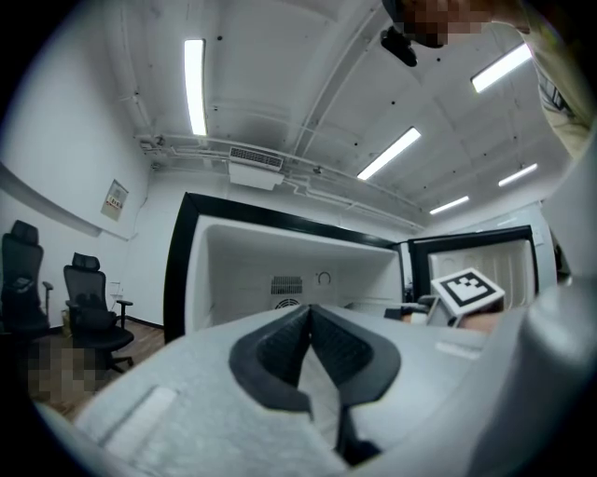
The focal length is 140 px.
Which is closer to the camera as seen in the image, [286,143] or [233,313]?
[233,313]

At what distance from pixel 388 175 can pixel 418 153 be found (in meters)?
0.926

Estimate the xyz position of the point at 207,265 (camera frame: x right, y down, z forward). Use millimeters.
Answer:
(-114, 33, 150)

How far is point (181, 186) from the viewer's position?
2132 mm

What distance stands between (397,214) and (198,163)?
524.6 cm

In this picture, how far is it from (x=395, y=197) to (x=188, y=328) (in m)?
4.790

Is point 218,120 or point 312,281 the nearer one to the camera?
point 312,281

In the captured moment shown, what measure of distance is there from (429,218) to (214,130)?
706.3cm

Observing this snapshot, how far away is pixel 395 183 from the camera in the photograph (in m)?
3.361

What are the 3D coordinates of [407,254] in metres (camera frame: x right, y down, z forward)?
(0.248, 0.041, 0.285)

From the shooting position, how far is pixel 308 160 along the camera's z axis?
216.4 centimetres

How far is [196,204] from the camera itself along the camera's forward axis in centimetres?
12.3

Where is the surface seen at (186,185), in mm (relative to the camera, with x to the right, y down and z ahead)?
(-2225, -997, 2172)

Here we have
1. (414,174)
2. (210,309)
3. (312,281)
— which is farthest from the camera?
(414,174)

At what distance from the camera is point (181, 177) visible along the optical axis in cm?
215.1

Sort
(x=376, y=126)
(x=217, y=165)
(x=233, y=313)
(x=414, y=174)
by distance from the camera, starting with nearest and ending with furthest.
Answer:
(x=233, y=313) < (x=376, y=126) < (x=217, y=165) < (x=414, y=174)

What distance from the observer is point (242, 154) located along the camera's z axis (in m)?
1.934

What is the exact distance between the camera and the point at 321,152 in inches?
102.09

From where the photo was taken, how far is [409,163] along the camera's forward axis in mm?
2606

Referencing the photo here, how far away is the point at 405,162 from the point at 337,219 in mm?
2148

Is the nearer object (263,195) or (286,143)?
(286,143)

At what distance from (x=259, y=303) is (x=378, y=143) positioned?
3222mm

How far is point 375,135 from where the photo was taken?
210.7 cm
